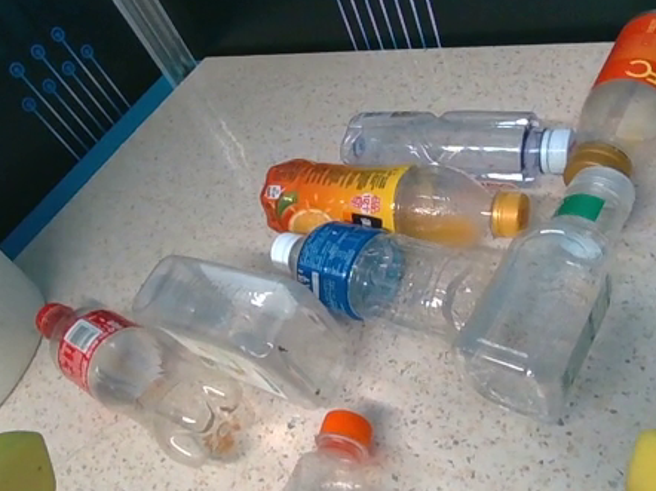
[request] So how far is the red label near column 97, row 349 from the blue label near column 345, row 266 in m? Reply in plain English.
[reply] My estimate is 0.19 metres.
[request] Which one is deeper in the image, the spot at pixel column 113, row 82 or the red label near column 97, row 349? Reply in plain English.
[reply] The spot at pixel column 113, row 82 is the farther one.
[request] Check: the blue label near column 345, row 266 nearer than 0.2 metres to camera?
[reply] No.
[request] What's the camera depth reading for the spot at pixel column 349, row 205 in m? Reply in plain English.
[reply] The depth is 0.43 metres.
[request] What's the 3D distance the spot at pixel column 486, row 374 to the spot at pixel column 346, row 255 in m? Reply in plain English.
[reply] Approximately 0.12 metres.
[request] The spot at pixel column 346, row 255 — depth in m? Reply in plain English.
[reply] Around 0.38 metres.
[request] depth from camera for the spot at pixel column 539, row 70
Use m. Reply in plain English.
[reply] Looks like 0.53 metres.
[request] the depth at the spot at pixel column 9, row 350 in m? Reply in plain English.
[reply] The depth is 0.52 metres.
